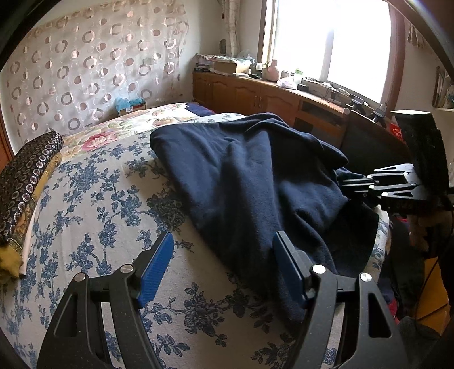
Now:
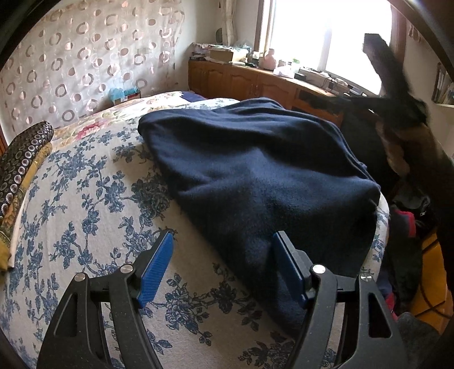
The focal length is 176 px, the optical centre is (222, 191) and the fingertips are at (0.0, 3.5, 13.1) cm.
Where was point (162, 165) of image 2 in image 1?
[175, 181]
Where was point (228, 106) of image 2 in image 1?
[234, 121]
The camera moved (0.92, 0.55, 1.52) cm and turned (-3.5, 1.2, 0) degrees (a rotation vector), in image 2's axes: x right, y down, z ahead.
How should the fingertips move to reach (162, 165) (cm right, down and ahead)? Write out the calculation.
In image 1: (175, 181)
Lens distortion: too large to triangulate
Depth by eye ≈ 19.5 cm
Right of the camera ≈ -7.0 cm
Down from the camera ≈ -3.0 cm
From the fingertips = (right, down, depth) − fingertips = (-7.0, -3.0, 19.5) − (0.0, 3.5, 13.1) = (-7.0, -6.5, 6.4) cm
Between the fingers? no
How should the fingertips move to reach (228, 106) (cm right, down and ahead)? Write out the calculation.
In image 1: (234, 121)
Lens distortion: small
With the camera's turn undone = (234, 121) rotated by (3.5, -1.2, 0) degrees = (231, 108)
Shift in x = 231 − 228 = 3 px, too small to triangulate
Depth by eye ≈ 29.0 cm
Right of the camera ≈ 1.1 cm
Down from the camera ≈ -15.2 cm
From the fingertips = (right, down, depth) − fingertips = (1.1, -15.2, 29.0) − (0.0, 3.5, 13.1) = (1.1, -18.7, 15.9) cm
Between the fingers? no
